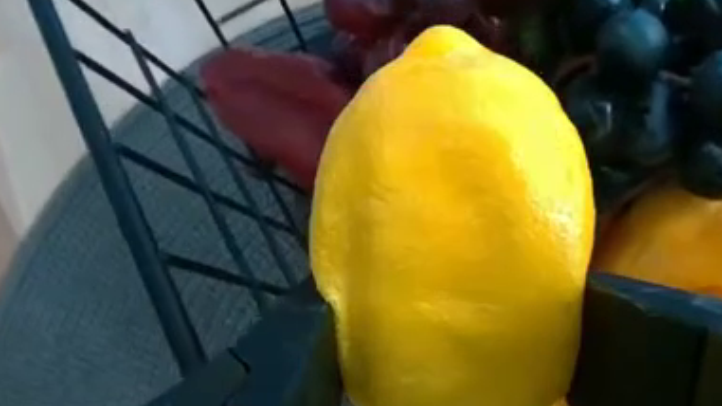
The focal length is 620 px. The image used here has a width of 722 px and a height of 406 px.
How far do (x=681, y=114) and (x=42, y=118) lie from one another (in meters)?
0.27

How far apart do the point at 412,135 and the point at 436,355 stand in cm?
3.2

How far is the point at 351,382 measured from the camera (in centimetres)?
9.2

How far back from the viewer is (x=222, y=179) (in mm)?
266

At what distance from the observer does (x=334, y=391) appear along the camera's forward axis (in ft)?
0.28

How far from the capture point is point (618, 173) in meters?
0.16

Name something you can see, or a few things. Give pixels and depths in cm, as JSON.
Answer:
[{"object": "yellow lemon", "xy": [453, 234], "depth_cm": 8.7}]

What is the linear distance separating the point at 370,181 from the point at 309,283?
0.067 ft

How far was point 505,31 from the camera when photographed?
16.6cm

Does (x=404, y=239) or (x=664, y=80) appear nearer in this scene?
(x=404, y=239)

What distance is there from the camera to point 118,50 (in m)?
0.30

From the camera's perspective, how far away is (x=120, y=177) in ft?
0.42

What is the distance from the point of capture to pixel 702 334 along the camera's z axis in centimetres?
6.2

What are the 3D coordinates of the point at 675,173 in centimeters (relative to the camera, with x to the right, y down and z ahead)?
(8.0, -0.8, 15.3)

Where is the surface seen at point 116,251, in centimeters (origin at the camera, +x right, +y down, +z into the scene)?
(-10.2, 2.0, 26.2)

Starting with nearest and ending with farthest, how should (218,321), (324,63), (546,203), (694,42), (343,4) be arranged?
(546,203)
(694,42)
(343,4)
(324,63)
(218,321)

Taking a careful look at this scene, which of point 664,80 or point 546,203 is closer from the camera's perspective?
point 546,203

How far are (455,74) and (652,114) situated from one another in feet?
0.26
